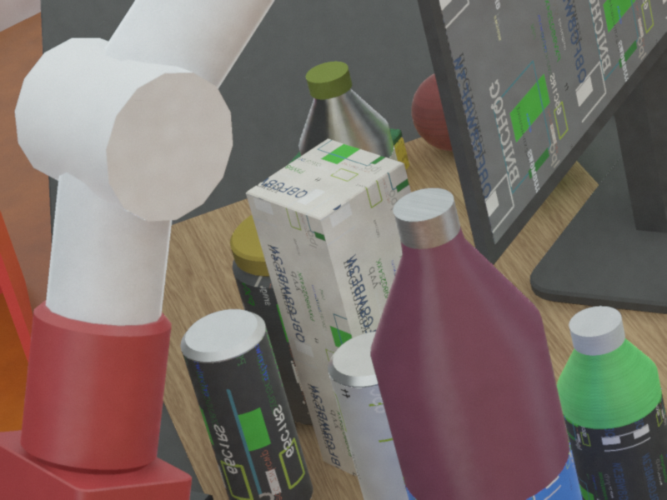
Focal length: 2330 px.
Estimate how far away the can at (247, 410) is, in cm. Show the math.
Real span ≈ 5.2 cm
Edge pixels: (204, 423), (286, 399)
Span in the image = √((286 - 204)² + (423 - 399)²) = 85 px
Depth = focal length · real span / span in the image = 2330 · 5.2 / 85 = 142.5 cm
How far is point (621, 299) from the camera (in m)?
1.568
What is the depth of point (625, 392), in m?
1.322
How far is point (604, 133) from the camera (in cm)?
178.7
